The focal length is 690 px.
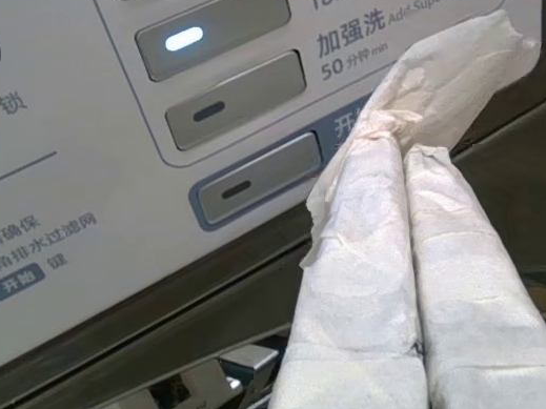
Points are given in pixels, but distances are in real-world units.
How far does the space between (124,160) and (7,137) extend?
2.0 cm

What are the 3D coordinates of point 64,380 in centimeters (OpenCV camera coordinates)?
(-4.3, 3.7, 14.9)

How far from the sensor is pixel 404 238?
11.5cm

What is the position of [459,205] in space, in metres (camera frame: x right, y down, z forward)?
(0.034, 0.000, 0.124)

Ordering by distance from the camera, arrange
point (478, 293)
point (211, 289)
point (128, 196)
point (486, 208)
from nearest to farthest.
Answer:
point (478, 293), point (128, 196), point (211, 289), point (486, 208)

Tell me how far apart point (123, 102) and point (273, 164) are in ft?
0.12

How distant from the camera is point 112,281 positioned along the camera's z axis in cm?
13.8

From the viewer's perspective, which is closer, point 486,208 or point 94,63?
point 94,63

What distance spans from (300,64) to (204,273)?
0.164 feet

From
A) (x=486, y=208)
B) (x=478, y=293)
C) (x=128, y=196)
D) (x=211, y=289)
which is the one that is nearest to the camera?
(x=478, y=293)

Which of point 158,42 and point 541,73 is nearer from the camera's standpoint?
point 158,42

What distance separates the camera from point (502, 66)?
0.523ft

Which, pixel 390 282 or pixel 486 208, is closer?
pixel 390 282

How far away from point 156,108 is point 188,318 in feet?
0.18

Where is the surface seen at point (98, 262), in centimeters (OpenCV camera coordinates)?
(-3.2, 1.1, 13.4)

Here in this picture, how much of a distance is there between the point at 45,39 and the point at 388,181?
0.206 ft

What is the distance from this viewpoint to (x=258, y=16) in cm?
12.1

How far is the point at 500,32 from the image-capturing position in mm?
154

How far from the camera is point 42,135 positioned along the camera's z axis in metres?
0.11

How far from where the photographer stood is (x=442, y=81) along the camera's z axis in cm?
15.0

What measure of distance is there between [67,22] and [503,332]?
0.257ft

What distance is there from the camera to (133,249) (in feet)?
0.45

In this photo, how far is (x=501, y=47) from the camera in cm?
15.6
